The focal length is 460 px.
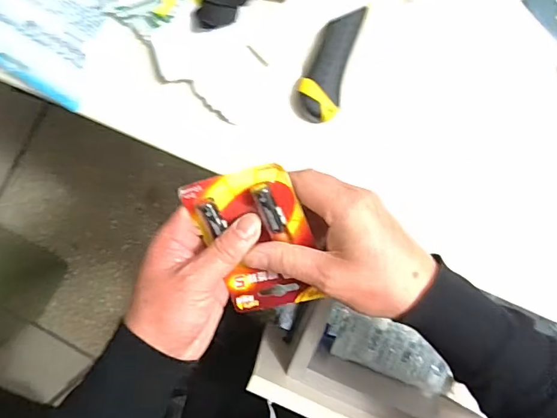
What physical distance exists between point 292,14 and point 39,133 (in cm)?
108.7

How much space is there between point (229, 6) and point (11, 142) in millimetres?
1055

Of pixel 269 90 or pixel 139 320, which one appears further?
pixel 269 90

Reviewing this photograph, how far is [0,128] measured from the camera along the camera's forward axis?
3.850 ft

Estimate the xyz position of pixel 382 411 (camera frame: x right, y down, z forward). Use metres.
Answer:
(0.110, 0.214, 0.488)

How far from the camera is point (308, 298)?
358mm

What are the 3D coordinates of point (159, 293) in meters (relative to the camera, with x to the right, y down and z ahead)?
(-0.079, 0.056, 0.305)

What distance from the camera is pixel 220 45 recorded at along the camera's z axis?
41.0 centimetres

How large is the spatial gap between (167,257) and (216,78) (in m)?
0.178

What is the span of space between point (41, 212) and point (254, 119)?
3.583 feet

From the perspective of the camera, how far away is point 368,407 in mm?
487

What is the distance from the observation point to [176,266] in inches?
12.45

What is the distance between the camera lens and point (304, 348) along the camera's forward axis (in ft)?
1.612

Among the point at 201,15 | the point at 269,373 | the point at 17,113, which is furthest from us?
the point at 17,113

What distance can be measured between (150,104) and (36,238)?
1040 mm

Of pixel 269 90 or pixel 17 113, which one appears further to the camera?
pixel 17 113

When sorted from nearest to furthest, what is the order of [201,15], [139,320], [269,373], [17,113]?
[139,320], [201,15], [269,373], [17,113]

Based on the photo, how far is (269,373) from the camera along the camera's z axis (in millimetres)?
482

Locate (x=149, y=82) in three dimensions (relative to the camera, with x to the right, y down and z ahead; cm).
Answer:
(-12.1, -11.8, 43.1)

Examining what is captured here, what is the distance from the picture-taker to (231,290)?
1.223ft

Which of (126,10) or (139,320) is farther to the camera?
(126,10)

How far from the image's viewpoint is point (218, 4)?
1.310 ft

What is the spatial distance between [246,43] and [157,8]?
84mm
